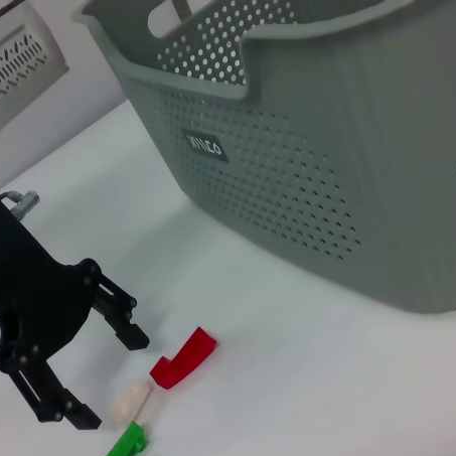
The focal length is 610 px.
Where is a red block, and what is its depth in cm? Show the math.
Position in the image: (184, 356)
Edge pixels: (156, 382), (211, 336)
Size in pixels = √((211 - 156)² + (382 - 336)²) = 72 px
True size ≈ 4.9 cm
Distance = focal length · true size / size in pixels = 610 · 4.9 / 72 = 41.5 cm
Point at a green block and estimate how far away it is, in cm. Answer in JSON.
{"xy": [125, 446], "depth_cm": 38.1}
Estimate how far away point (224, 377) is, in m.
0.405
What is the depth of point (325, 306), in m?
0.411
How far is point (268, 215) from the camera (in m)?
0.427
